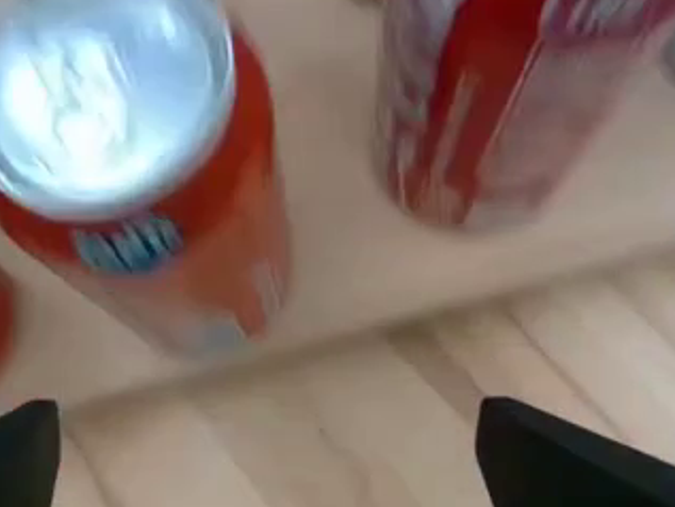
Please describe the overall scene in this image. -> Two reddish drink cans stand on a pale surface, and the left one shows a shiny silver top. Light wood with a visible grain lies in the foreground, where two dark gripper fingers enter from the bottom corners. The image is somewhat blurry, and part of another red object appears at the left edge.
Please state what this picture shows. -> The picture shows a blurry, close view of two red drink cans on a pale surface, with dark gripper fingers in the foreground above light wood.
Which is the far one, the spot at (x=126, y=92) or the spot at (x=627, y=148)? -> the spot at (x=627, y=148)
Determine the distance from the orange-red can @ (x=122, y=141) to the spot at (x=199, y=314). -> 0.065 metres
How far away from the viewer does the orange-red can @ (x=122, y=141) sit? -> 0.127 metres
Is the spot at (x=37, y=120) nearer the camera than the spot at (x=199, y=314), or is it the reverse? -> the spot at (x=37, y=120)
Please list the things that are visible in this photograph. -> Two red drink cans, a pale surface beneath them, light wood with visible grain, a partial red object at the left edge, and two dark gripper fingers are visible.
